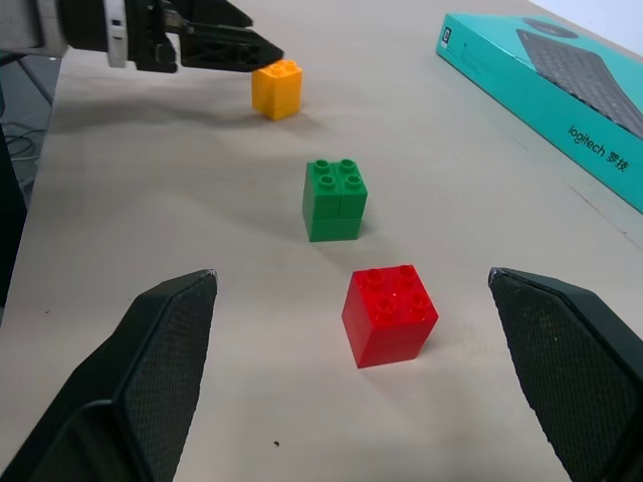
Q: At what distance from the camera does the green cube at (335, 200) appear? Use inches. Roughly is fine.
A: 8 inches.
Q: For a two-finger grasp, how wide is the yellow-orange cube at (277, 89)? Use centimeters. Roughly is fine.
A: 4 centimeters.
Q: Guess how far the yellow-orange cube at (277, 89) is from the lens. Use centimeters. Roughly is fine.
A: 31 centimeters.
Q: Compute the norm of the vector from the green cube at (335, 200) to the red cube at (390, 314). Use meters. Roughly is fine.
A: 0.08 meters.
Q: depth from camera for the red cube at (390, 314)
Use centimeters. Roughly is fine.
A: 16 centimeters.
